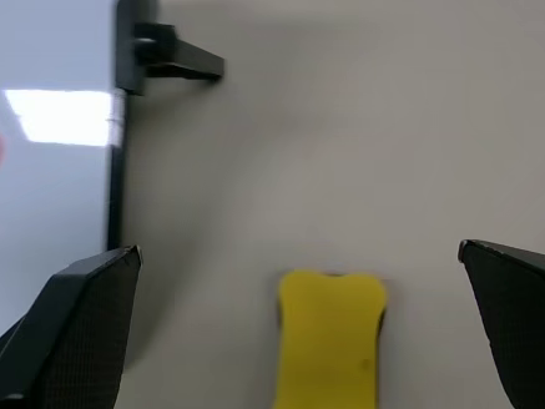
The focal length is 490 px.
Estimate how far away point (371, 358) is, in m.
0.175
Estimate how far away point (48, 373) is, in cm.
6.2
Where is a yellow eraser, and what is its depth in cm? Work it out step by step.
Position in the image: (331, 374)
Endpoints: (276, 377), (375, 383)
Apparent size = √((375 − 276)² + (383 − 377)²) = 99 px
Physical size ≈ 3.5 cm
Depth = focal length × physical size / apparent size = 490 × 3.5 / 99 = 17.3 cm
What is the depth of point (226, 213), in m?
0.205
